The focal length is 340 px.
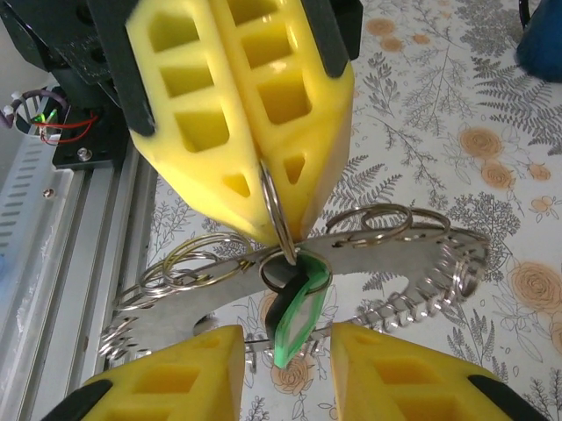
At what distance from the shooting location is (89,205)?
323mm

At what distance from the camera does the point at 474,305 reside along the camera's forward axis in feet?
0.838

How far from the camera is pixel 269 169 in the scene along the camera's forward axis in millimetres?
73

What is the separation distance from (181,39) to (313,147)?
0.136 feet

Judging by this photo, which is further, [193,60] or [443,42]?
[443,42]

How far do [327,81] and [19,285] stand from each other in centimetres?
32.3

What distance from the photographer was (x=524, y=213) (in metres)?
0.293

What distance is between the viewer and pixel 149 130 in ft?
0.243

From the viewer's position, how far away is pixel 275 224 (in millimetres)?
73

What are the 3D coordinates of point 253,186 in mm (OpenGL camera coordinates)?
(-6, 5, -73)

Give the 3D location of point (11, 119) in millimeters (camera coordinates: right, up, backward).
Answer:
(-302, 101, -377)

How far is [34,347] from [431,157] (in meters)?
0.373

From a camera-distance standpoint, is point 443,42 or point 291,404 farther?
point 443,42

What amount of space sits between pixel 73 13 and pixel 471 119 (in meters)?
0.365

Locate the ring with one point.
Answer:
(270, 204)

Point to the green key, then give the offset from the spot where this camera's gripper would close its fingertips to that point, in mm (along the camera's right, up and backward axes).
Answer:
(299, 302), offset (3, 12, 3)

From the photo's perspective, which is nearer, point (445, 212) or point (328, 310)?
point (328, 310)

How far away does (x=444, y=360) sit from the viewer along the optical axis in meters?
0.069

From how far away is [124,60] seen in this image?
0.076m
